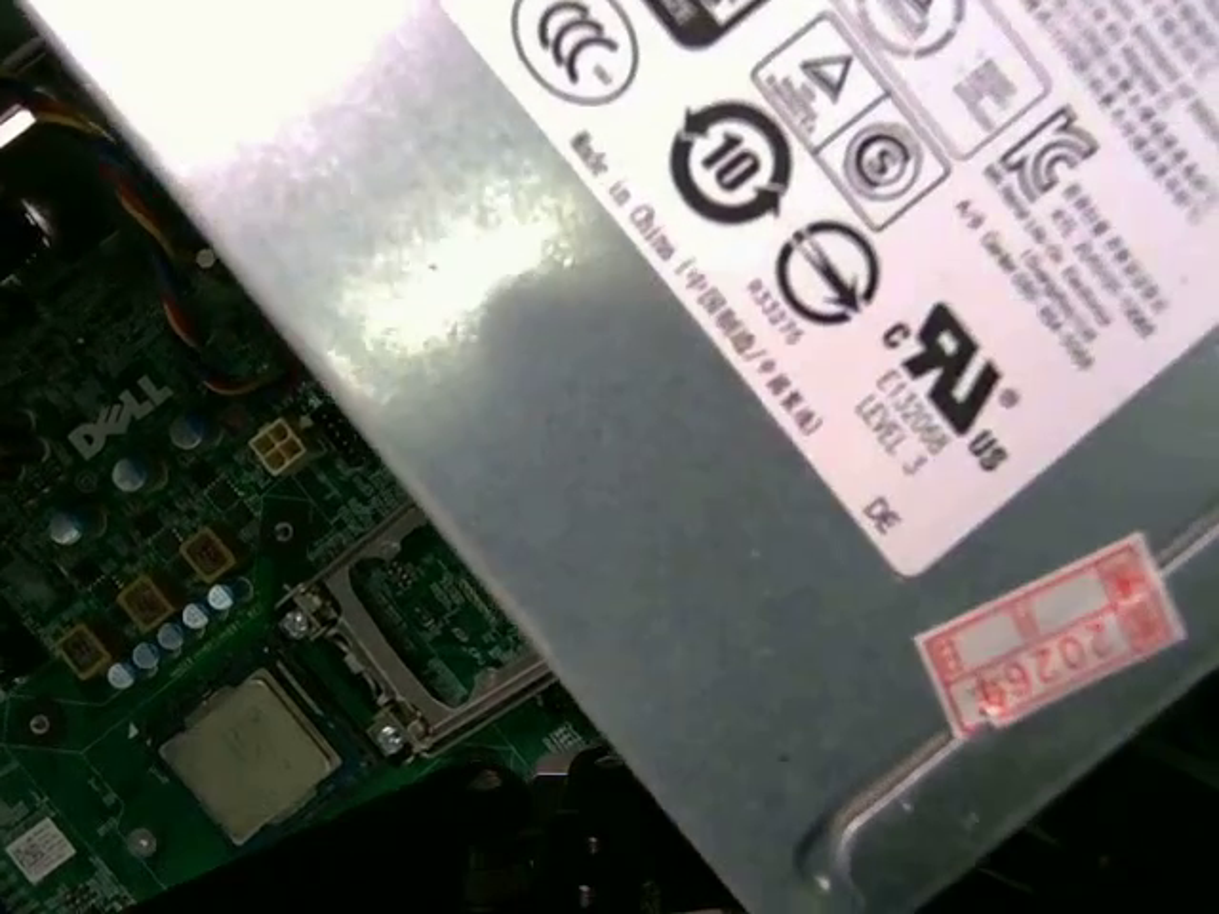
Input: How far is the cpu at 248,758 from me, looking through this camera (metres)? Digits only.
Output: 0.178
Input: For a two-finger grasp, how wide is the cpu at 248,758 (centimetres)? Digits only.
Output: 3.3
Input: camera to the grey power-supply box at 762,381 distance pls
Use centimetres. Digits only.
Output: 4.3
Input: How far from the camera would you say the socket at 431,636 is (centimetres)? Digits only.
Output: 18.5
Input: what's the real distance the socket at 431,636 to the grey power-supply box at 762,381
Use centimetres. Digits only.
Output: 15.8
